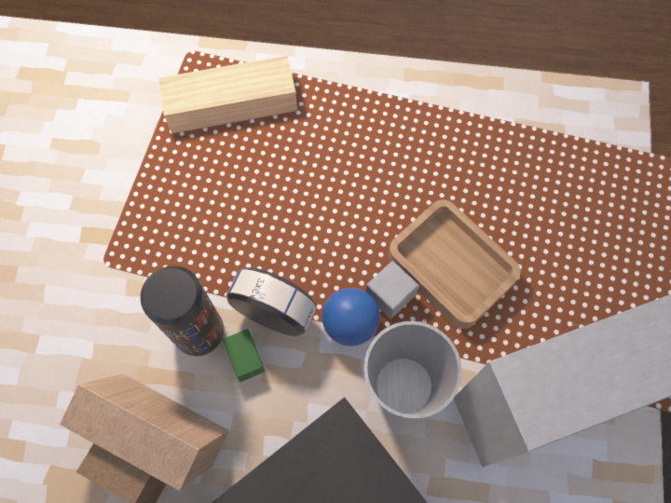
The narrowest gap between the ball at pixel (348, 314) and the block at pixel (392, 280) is 0.005 m.
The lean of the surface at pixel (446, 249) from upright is 90°.
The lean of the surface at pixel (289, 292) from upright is 63°.
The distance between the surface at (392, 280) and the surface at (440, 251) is 0.075 m.
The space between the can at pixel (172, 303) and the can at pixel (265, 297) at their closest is 0.013 m.
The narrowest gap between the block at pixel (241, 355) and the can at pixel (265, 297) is 0.012 m.
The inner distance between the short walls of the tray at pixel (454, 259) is 0.103 m.
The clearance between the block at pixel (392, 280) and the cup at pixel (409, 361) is 0.034 m.
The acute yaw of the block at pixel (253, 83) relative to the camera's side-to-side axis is 12°.
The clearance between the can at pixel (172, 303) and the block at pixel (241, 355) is 0.005 m.
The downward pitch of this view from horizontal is 70°.
